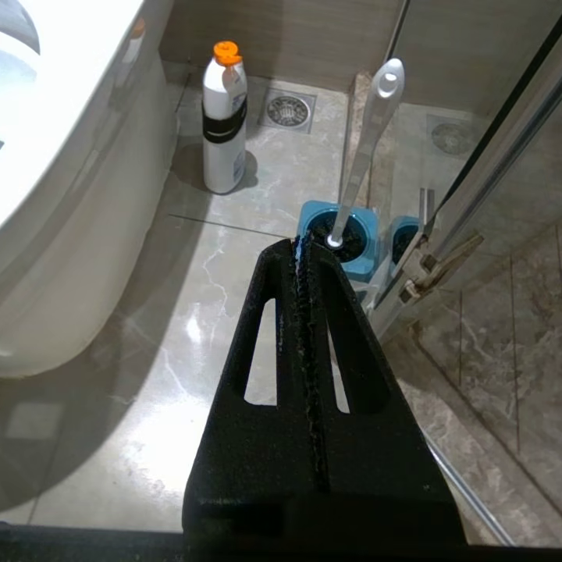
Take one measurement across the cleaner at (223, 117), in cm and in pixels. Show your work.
True span: about 6.0 cm
Edges: (203, 117), (245, 117)
Apparent span = 245 - 203 = 42 px
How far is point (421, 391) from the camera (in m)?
0.67
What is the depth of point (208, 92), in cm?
66.6
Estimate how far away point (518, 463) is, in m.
0.65
